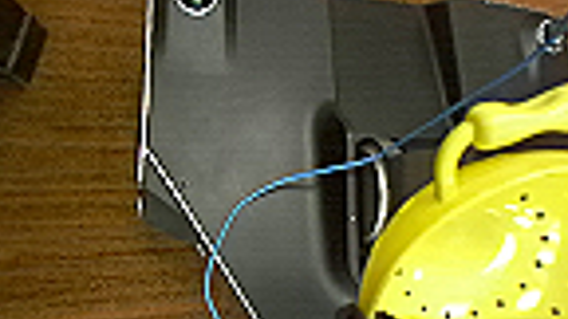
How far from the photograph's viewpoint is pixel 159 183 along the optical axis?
0.391 m

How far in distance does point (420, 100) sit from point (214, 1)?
31.8cm

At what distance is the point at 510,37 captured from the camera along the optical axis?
0.555 metres

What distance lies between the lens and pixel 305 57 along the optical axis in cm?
45.9

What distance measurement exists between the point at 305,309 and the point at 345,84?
30.3cm

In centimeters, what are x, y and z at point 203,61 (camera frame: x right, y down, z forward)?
(-9.6, -11.8, 43.2)

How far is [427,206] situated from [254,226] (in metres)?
0.279

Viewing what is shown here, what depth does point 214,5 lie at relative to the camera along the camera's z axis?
1.459 feet

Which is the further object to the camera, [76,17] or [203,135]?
[76,17]

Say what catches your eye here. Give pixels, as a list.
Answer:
- yellow-green bowl (518, 265)

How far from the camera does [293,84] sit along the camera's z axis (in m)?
0.446

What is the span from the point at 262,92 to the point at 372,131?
16.3cm

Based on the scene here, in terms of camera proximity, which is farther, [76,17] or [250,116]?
[76,17]

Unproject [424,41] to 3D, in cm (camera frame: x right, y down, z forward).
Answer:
(22.2, -18.8, 56.3)

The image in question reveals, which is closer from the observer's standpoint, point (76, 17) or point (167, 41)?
point (167, 41)

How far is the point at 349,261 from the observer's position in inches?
14.65

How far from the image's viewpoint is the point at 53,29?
55.9 centimetres

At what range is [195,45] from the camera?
43.4cm
